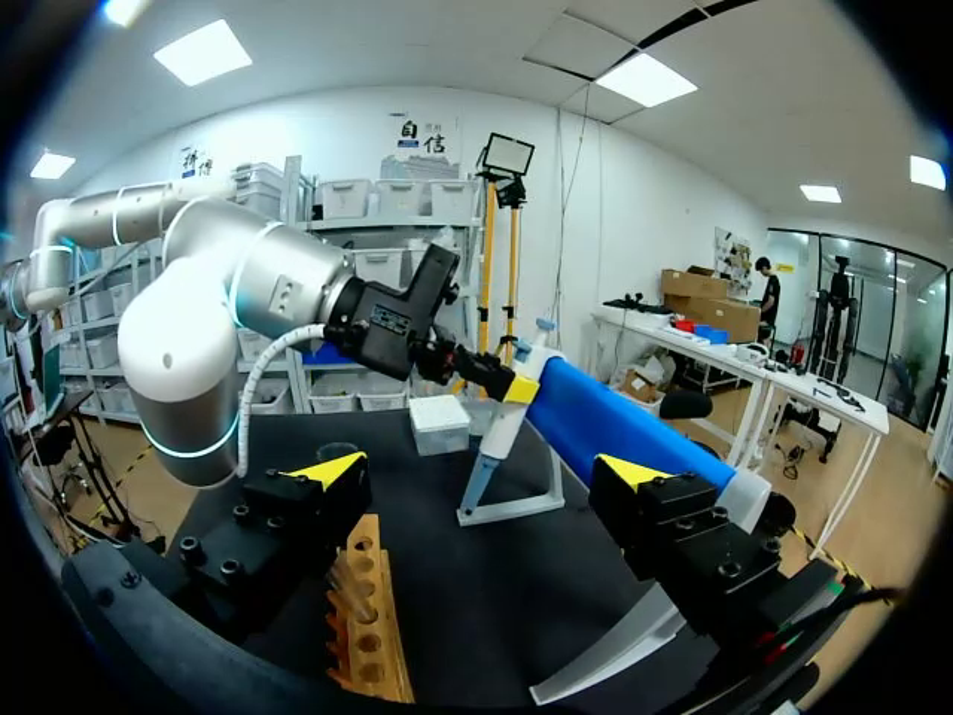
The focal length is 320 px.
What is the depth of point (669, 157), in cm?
261.6
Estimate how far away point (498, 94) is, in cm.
201.9
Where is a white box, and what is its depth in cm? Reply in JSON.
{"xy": [438, 417], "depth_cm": 58.9}
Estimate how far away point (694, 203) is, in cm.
286.0
